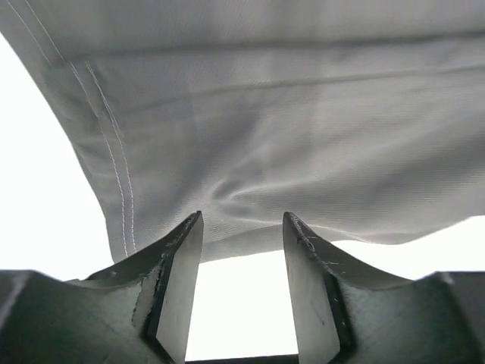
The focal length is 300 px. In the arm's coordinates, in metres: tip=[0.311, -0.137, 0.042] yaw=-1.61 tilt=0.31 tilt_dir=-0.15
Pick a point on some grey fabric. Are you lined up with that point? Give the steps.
Grey fabric: at (332, 111)
Spot straight below the gripper: (240, 187)
Gap right in the image ≈ 0.048 m
Gap up in the image ≈ 0.045 m
Image right, in the arm's axes = (cos(yaw), sin(yaw)) = (cos(-1.61), sin(-1.61)) = (-0.039, -0.999)
Image up, in the arm's axes = (-sin(yaw), cos(yaw)) = (0.999, -0.039)
Move = gap right × image right + gap up × image up = 0.048 × (-0.039, -0.999) + 0.045 × (0.999, -0.039) = (0.043, -0.050) m
Target = tip + move = (0.311, -0.137) + (0.043, -0.050) = (0.354, -0.187) m
Length of the move = √(0.043² + (-0.050)²) = 0.066 m
Lined up (within 0.02 m)? 0.066 ≥ 0.02, so no
